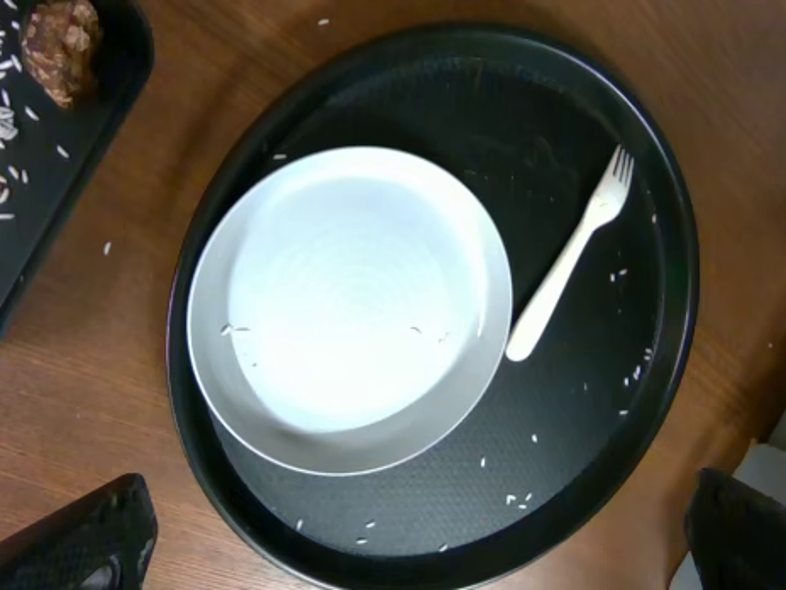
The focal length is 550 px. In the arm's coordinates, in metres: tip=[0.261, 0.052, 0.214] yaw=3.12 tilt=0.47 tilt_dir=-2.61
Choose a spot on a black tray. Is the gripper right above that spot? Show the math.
Black tray: at (478, 95)
Where the gripper would land: (260, 285)
Offset right in the image ~ 0.130 m
Offset up in the image ~ 0.106 m
Image right, in the arm's axes = (cos(yaw), sin(yaw)) = (cos(3.12), sin(3.12)) = (-1.000, 0.022)
Image up, in the arm's axes = (-sin(yaw), cos(yaw)) = (-0.022, -1.000)
Move = offset right * image right + offset up * image up = 0.130 * (-1.000, 0.022) + 0.106 * (-0.022, -1.000) = (-0.132, -0.103) m
New position = tip + move = (0.261, 0.052) + (-0.132, -0.103) = (0.129, -0.051) m
Length of the move = sqrt((-0.132)**2 + (-0.103)**2) = 0.167 m
Lined up (within 0.02 m)? 0.167 >= 0.02, so no
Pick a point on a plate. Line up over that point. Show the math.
Plate: at (349, 307)
Where the gripper would land: (260, 285)
Offset right in the image ~ 0.049 m
Offset up in the image ~ -0.016 m
Image right, in the arm's axes = (cos(yaw), sin(yaw)) = (cos(3.12), sin(3.12)) = (-1.000, 0.022)
Image up, in the arm's axes = (-sin(yaw), cos(yaw)) = (-0.022, -1.000)
Move = offset right * image right + offset up * image up = 0.049 * (-1.000, 0.022) + (-0.016) * (-0.022, -1.000) = (-0.049, 0.017) m
New position = tip + move = (0.261, 0.052) + (-0.049, 0.017) = (0.212, 0.069) m
Length of the move = sqrt((-0.049)**2 + 0.017**2) = 0.052 m
Lined up before the move (within 0.02 m)? 0.052 >= 0.02, so no
